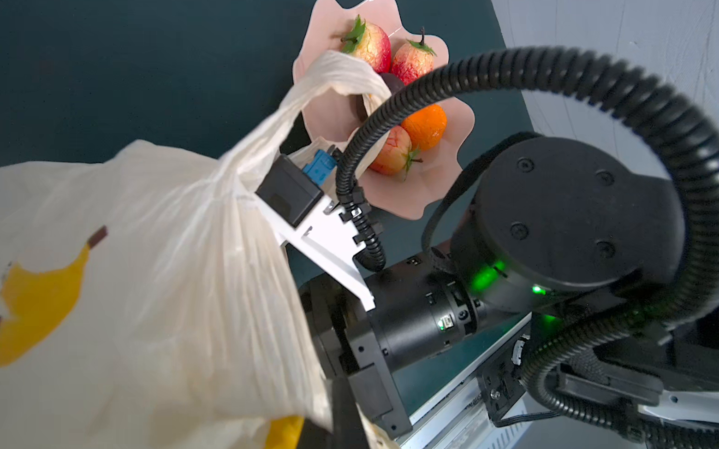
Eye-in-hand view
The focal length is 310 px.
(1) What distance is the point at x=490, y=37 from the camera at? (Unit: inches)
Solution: 23.8 in, roughly.
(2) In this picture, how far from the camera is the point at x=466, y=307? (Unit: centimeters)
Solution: Estimated at 18.5 cm.
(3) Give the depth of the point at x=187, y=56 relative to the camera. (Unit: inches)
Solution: 11.4 in or so.
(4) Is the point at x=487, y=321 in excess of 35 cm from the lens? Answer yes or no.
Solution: no
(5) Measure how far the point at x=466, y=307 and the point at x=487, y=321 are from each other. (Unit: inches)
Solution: That's roughly 0.5 in.
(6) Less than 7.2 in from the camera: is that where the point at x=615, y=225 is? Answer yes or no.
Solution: yes
